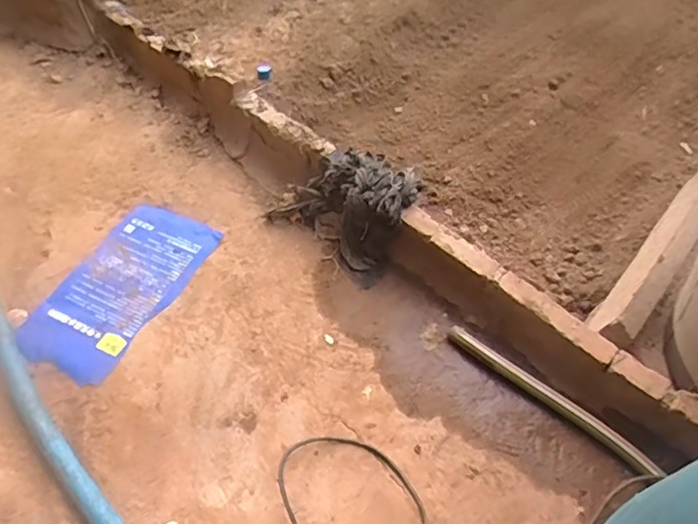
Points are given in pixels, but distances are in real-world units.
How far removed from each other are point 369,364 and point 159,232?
1.977 ft

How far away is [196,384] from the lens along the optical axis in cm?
106.5

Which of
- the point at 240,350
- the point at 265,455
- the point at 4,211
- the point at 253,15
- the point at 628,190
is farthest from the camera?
the point at 253,15

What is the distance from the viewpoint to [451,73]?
236.6cm

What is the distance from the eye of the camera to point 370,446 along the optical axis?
3.301 feet

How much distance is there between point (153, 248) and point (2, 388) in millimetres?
414

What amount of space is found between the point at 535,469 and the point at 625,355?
0.869 ft

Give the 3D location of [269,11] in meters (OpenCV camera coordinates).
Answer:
(-0.367, -1.156, 2.577)

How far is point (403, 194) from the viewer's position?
123.8 cm

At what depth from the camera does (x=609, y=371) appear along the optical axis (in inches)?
40.90

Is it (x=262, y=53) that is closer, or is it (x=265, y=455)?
(x=265, y=455)

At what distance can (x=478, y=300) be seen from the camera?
1171mm

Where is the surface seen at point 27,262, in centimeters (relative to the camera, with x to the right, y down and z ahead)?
(-73.3, 0.1, 126.0)

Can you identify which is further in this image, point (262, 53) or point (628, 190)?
point (262, 53)

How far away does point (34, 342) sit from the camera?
1.104 metres

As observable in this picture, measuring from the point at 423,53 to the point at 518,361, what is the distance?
1725 mm

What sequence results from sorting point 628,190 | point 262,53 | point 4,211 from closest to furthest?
1. point 4,211
2. point 628,190
3. point 262,53

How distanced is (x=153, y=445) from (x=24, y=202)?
77.5 centimetres

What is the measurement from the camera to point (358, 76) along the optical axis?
7.222 ft

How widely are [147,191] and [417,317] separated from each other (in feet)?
2.500

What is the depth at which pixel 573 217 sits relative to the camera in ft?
5.722

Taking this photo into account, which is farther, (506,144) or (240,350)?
(506,144)

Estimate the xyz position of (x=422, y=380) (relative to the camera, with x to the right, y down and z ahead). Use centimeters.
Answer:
(14.5, 23.4, 110.9)
